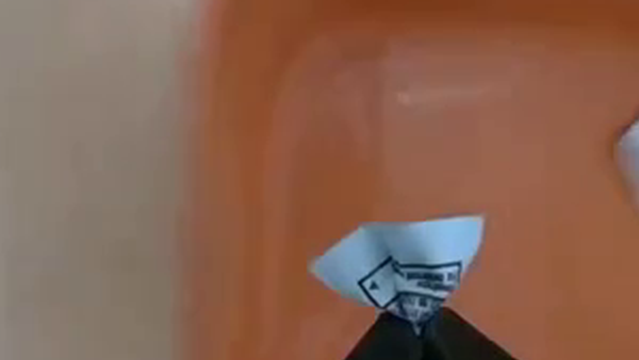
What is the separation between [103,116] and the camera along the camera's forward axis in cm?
18.1

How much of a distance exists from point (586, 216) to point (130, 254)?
0.413ft

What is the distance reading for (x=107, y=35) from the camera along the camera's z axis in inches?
7.09

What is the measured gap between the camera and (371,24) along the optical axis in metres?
0.18

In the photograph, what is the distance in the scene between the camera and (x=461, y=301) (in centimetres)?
19.0

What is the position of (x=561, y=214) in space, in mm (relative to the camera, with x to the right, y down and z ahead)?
(68, 10, 191)

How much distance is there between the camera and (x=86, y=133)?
180 mm

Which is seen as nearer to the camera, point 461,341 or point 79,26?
point 461,341

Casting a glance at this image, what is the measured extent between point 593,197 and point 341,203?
0.07m

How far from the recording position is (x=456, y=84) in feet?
0.61

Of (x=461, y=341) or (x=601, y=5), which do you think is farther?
(x=601, y=5)

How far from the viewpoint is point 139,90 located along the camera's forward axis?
7.13 inches

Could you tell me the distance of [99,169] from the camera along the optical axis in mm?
181

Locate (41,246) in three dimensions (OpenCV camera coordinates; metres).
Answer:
(-0.072, 0.017, 0.180)

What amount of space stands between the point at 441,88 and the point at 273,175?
0.05 metres

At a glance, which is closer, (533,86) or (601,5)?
(601,5)

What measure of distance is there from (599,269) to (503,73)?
6.2 cm
